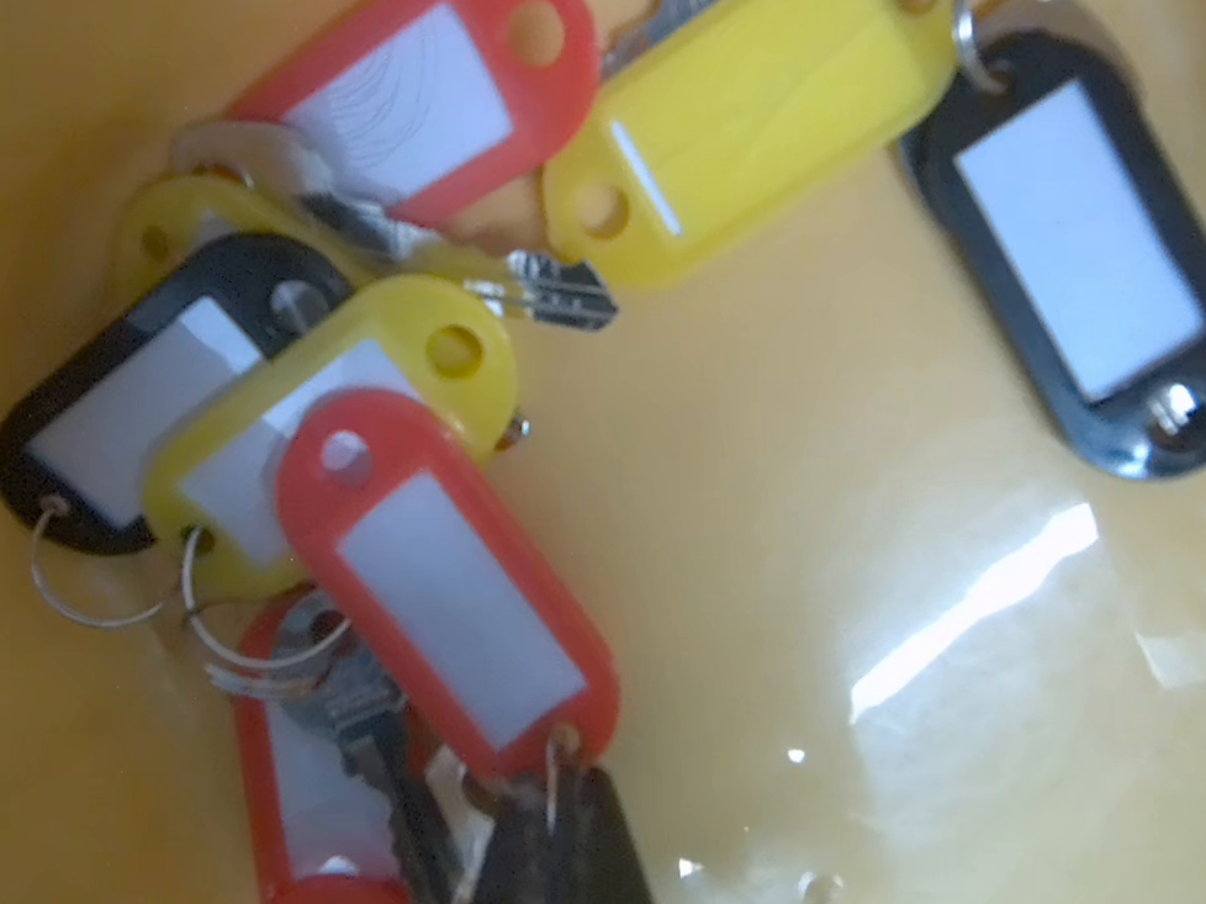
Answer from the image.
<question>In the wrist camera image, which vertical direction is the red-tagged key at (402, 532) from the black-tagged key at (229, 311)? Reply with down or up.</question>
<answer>down</answer>
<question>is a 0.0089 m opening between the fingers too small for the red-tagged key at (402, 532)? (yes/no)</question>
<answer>yes</answer>
